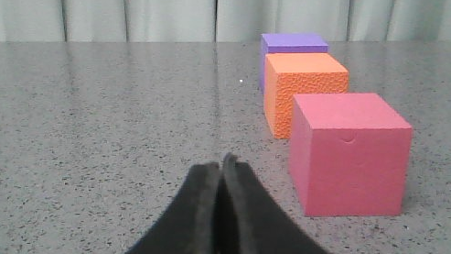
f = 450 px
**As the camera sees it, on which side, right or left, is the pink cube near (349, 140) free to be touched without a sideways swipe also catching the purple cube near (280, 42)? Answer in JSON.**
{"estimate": "right"}

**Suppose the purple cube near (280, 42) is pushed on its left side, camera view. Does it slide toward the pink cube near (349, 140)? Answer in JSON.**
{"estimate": "yes"}

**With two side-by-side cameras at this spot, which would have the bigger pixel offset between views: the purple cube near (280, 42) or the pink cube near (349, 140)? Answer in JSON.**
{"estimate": "the pink cube"}

